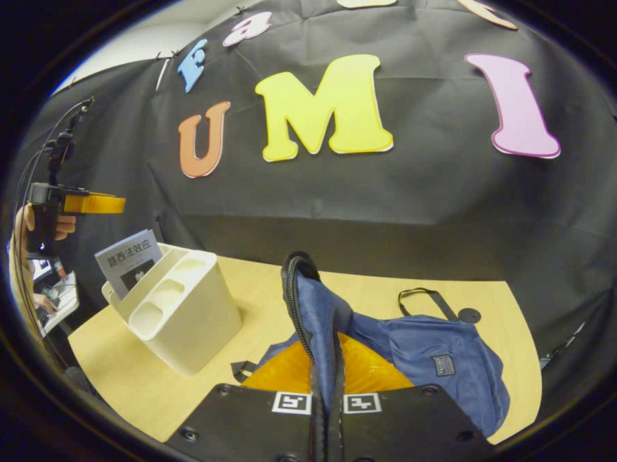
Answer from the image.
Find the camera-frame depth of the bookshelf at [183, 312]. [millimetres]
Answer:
308mm
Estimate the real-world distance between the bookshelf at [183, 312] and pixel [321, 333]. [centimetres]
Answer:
30.4cm
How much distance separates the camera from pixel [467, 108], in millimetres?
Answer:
336mm
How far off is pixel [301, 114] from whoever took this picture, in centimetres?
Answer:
51.8cm
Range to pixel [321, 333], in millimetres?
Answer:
110mm
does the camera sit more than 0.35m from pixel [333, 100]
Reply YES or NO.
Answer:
YES
